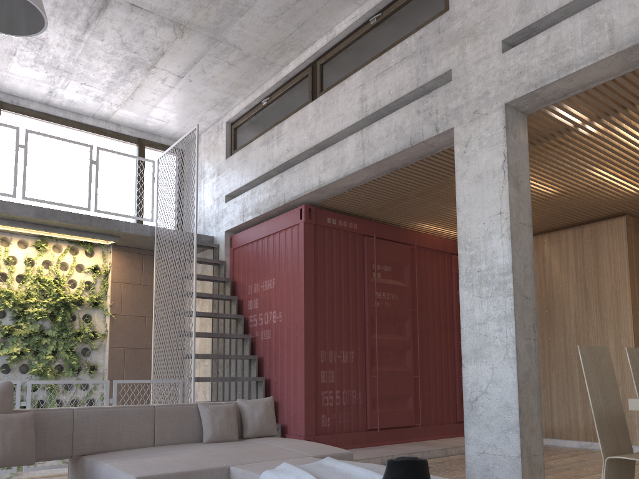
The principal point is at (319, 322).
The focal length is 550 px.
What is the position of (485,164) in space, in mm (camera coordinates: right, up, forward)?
(1411, 1338, 4644)

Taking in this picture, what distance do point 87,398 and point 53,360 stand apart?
74 cm

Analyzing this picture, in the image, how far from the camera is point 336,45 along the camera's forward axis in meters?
6.55

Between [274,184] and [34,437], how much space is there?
182 inches

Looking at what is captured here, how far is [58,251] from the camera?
8.30 m

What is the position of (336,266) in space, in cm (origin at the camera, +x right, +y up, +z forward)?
(22, 73, 718)

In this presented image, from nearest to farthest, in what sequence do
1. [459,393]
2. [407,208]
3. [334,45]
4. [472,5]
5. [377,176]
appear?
[472,5] → [377,176] → [334,45] → [407,208] → [459,393]

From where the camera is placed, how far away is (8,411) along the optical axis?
3.68 meters

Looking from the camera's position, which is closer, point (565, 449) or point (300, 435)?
point (300, 435)

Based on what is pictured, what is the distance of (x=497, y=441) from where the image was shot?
14.4 ft

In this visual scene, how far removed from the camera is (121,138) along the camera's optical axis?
888cm

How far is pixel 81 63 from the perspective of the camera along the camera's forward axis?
7138mm

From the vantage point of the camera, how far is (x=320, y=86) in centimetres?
673

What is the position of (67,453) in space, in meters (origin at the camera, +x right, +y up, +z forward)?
(-1.84, -0.96, 4.00)

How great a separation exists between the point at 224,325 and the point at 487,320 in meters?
4.58

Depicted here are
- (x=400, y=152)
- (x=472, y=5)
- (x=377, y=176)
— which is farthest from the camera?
(x=377, y=176)

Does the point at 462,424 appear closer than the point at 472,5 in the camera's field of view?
No

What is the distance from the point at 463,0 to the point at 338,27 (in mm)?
1883

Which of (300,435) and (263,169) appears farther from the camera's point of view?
(263,169)

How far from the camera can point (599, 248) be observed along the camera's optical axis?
772cm

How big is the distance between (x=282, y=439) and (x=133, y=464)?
141 centimetres

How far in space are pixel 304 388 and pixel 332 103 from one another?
339 centimetres

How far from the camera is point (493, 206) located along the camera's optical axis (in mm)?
4562
